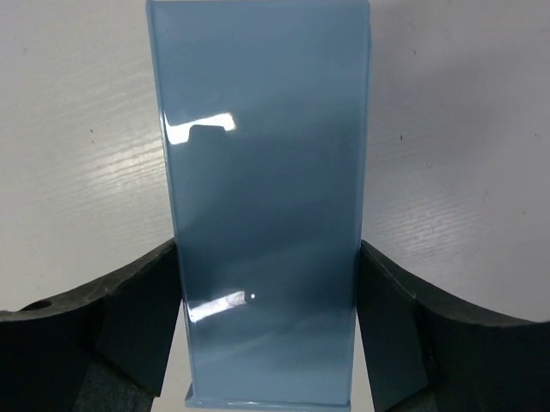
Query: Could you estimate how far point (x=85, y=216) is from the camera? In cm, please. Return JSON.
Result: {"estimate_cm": 21.0}
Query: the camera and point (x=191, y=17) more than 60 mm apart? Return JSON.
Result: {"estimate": true}
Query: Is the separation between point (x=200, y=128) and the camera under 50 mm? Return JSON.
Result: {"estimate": false}
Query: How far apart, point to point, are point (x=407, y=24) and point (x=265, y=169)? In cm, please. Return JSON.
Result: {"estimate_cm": 11.5}
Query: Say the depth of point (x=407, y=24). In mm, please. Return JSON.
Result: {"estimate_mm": 166}
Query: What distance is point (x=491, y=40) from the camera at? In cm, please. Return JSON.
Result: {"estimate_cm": 16.6}
